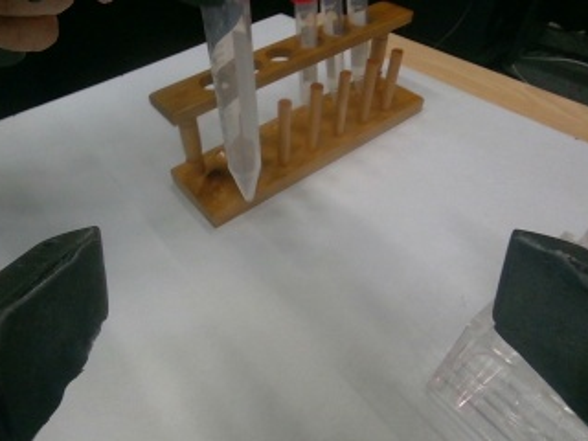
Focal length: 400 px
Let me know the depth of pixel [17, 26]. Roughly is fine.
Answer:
0.16 metres.
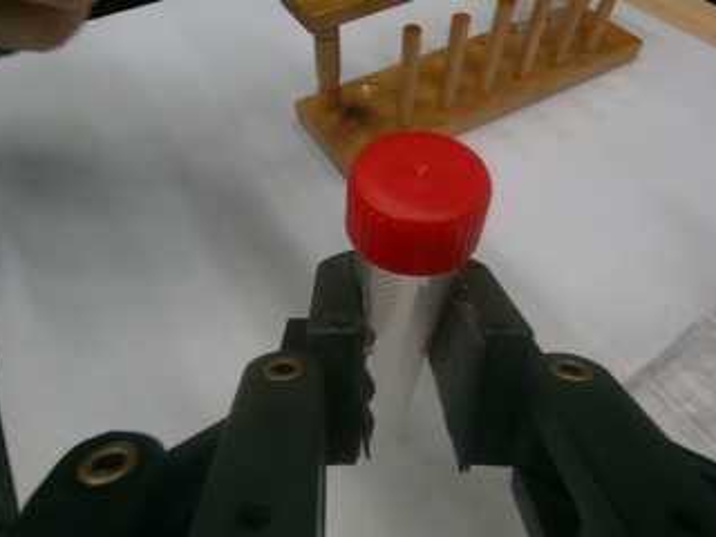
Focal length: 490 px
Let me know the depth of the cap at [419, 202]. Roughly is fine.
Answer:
0.06 metres.
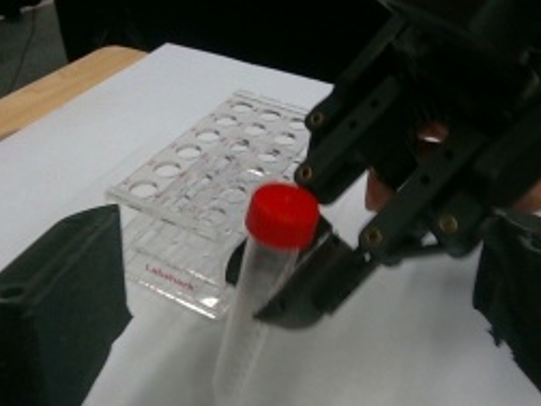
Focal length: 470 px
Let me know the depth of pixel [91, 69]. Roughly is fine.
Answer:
0.59 metres.
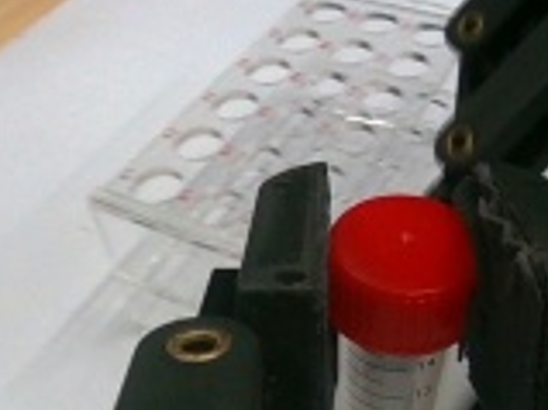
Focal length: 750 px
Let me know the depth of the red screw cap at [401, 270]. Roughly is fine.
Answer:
0.08 metres.
